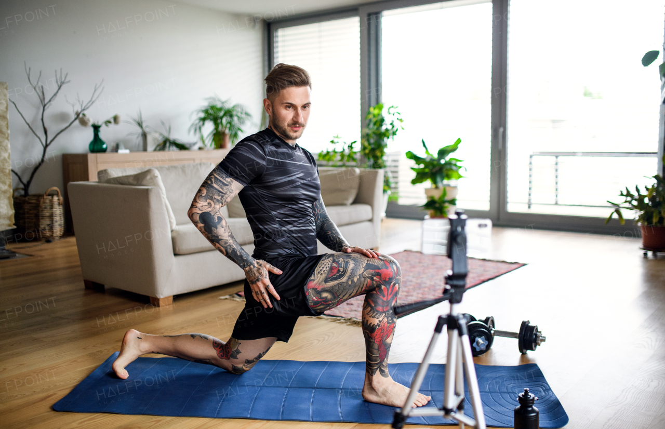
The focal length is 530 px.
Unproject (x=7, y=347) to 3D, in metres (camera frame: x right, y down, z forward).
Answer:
(-1.55, 0.63, 2.51)

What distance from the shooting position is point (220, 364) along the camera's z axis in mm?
2020

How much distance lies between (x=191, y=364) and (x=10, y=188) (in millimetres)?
3419

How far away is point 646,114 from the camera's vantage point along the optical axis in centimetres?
504

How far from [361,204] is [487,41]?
2.68 m

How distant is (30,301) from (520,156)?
4862 millimetres

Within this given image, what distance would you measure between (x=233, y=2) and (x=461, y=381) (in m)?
6.29

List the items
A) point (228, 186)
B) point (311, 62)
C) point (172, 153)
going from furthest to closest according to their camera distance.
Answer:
point (311, 62), point (172, 153), point (228, 186)

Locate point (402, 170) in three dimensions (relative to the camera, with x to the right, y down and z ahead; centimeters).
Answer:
(89, -56, 671)

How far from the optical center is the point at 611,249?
15.0 feet

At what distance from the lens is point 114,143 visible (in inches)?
239

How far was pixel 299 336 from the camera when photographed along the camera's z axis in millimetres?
2596

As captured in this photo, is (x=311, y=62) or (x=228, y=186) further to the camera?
(x=311, y=62)

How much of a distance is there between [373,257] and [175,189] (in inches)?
96.1

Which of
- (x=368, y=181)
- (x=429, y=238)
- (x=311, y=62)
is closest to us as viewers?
(x=429, y=238)

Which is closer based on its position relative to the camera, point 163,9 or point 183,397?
point 183,397

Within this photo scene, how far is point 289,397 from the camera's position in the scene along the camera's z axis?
1933 mm

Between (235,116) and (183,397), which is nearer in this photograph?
(183,397)

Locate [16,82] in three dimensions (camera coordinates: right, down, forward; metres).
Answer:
(-3.17, -1.33, 5.29)

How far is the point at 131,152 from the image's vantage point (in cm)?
574

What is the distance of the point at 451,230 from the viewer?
1.24m

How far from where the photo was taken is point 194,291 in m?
3.48

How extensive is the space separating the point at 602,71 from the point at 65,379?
5305 mm
